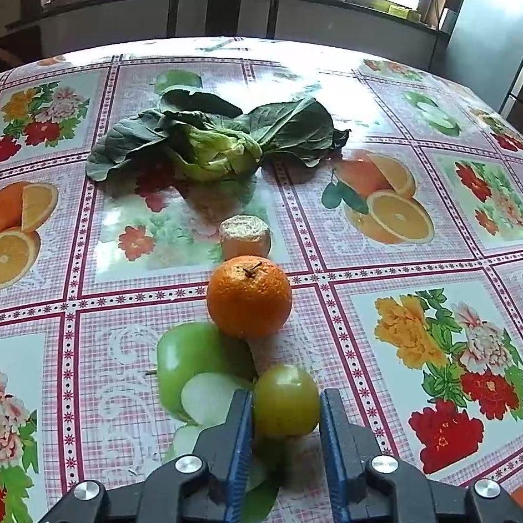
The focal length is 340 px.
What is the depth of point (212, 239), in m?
0.17
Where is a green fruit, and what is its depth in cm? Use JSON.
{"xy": [285, 393], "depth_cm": 11.2}
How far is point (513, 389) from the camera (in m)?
0.15
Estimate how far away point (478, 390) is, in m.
0.15
